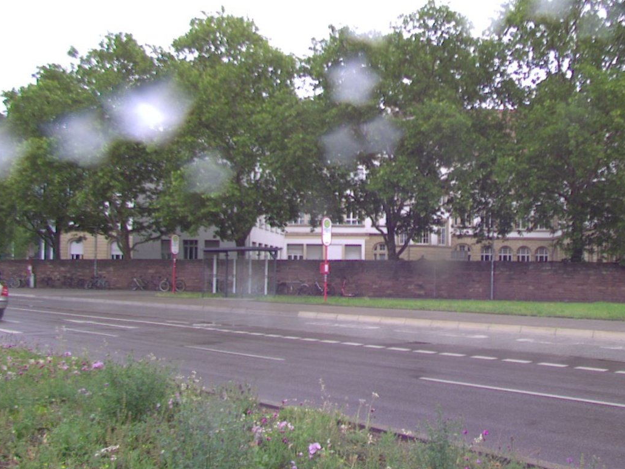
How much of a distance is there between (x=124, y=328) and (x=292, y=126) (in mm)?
17363

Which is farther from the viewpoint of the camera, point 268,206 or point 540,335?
point 268,206

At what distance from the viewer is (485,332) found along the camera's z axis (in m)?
16.1

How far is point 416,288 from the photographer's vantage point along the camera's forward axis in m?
36.4

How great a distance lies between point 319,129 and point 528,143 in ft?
36.6

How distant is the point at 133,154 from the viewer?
4131cm

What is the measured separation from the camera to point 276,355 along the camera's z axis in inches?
450

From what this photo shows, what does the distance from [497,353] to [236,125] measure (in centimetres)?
3010

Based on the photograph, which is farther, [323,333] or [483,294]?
[483,294]

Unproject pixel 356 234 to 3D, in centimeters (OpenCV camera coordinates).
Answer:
(520, -1, 7007)

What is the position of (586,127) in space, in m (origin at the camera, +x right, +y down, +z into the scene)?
(13.56, -5.21, 28.56)

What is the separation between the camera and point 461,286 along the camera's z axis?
3536 centimetres

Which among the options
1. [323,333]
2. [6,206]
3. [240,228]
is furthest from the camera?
[6,206]

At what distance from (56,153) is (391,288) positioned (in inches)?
866

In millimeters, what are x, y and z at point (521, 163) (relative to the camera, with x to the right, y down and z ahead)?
(12851, -4238, 35928)

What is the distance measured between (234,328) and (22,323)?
6.08 metres

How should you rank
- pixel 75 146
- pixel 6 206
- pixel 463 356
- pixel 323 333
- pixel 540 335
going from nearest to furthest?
pixel 463 356, pixel 540 335, pixel 323 333, pixel 75 146, pixel 6 206

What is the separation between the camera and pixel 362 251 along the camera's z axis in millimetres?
69805

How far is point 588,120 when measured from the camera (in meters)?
27.0

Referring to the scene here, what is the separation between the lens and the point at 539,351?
482 inches

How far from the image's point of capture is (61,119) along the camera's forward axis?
42304 millimetres

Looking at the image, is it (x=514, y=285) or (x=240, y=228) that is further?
(x=240, y=228)

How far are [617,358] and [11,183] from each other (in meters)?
42.0
